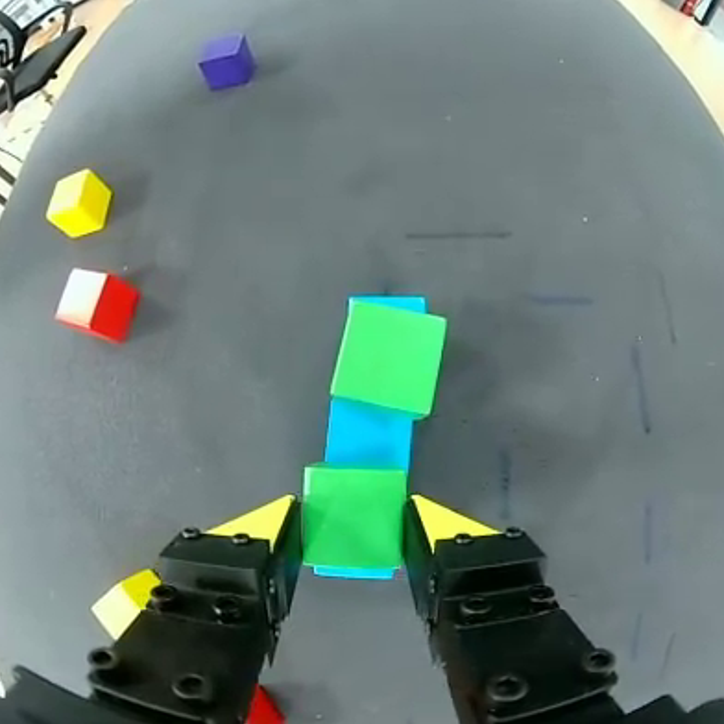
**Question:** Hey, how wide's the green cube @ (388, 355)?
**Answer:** 29 mm

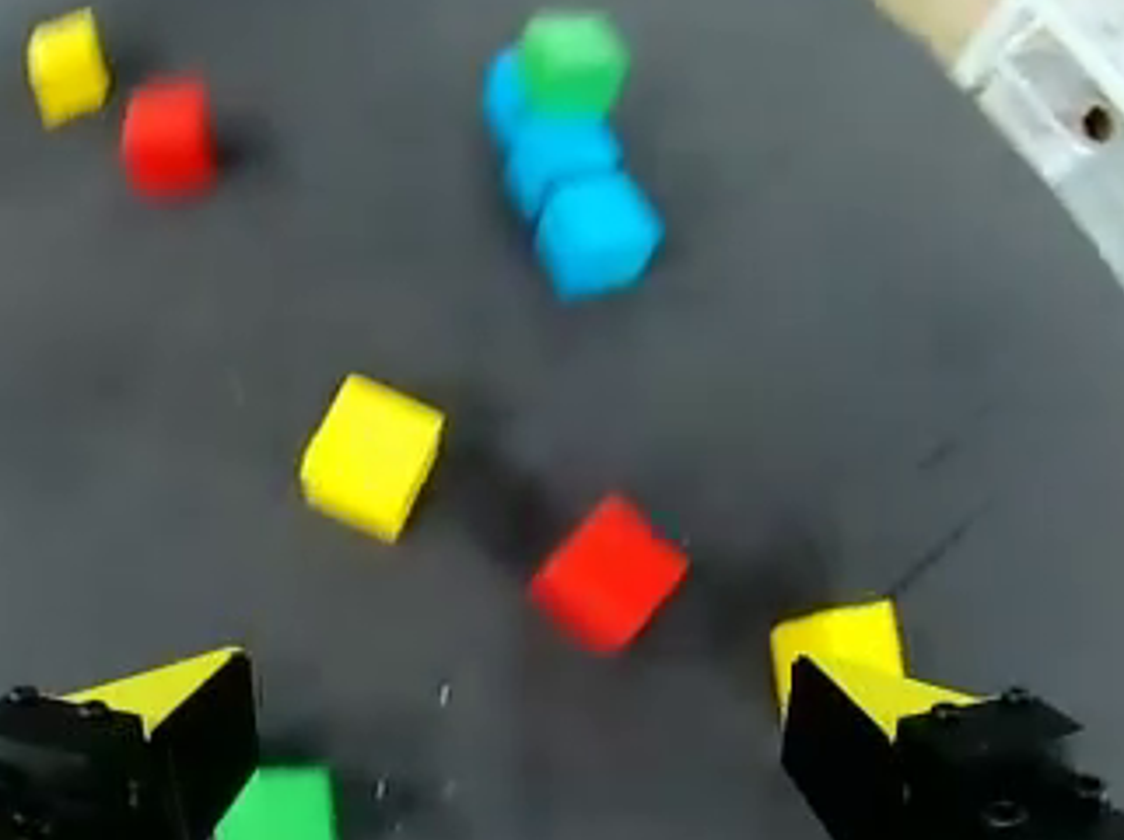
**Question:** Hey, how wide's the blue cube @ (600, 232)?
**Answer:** 44 mm

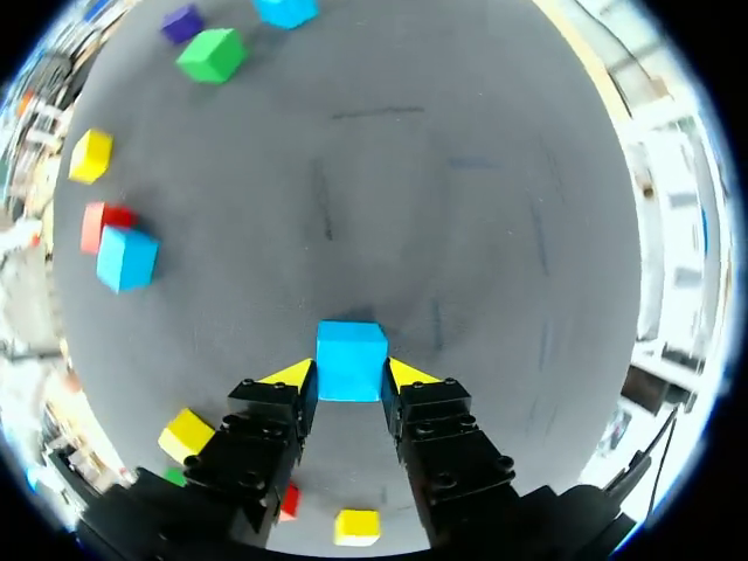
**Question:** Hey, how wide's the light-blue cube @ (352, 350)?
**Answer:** 28 mm

